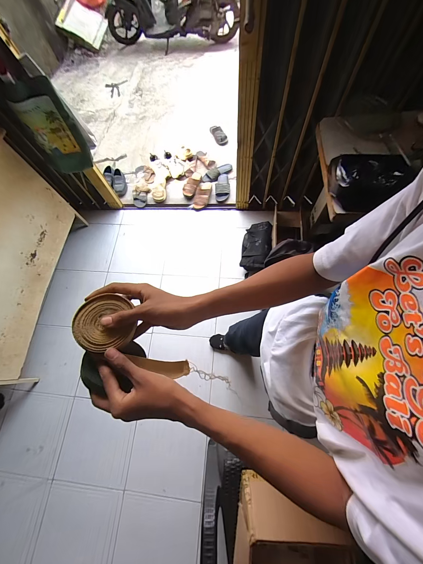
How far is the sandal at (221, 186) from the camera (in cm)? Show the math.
Edges: (222, 174), (222, 202)
Physical size ≈ 22.1 cm
Size in pixels = 202 - 174 = 28 px
Focal length ≈ 230 px
Distance = focal length × physical size / size in pixels = 230 × 22.1 / 28 = 181.5 cm
